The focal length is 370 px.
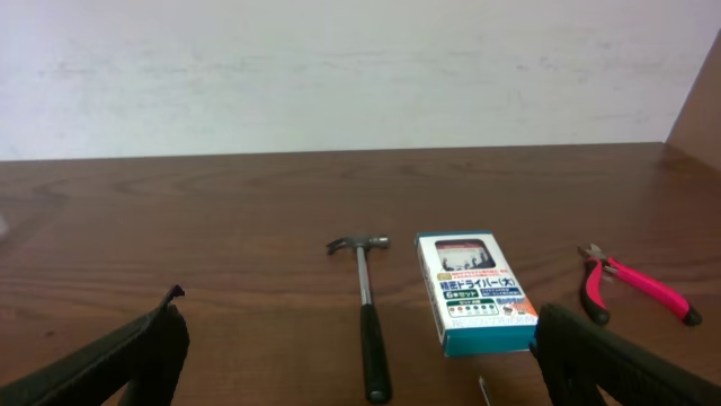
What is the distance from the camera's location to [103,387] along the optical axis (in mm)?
65

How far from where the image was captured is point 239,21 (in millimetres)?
509

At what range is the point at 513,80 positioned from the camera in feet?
1.855

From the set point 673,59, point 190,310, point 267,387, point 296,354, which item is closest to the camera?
point 267,387

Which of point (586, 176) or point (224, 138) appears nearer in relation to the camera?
point (586, 176)

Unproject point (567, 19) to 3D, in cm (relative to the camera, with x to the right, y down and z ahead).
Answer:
(30.3, -26.2, 52.2)

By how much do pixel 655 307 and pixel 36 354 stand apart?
514 millimetres

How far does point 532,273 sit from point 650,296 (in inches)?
3.89

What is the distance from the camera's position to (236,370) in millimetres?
271

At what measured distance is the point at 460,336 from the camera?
10.77 inches

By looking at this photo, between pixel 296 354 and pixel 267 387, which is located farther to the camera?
pixel 296 354

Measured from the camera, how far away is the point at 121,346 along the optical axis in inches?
2.73

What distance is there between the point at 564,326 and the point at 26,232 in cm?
56.1

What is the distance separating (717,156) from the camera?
54.5cm

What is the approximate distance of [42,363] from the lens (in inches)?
10.96

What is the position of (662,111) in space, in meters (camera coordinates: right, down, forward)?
(0.507, -0.149, 0.600)

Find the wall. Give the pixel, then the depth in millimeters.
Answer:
[339,68], 547 millimeters

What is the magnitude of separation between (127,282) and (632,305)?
467mm
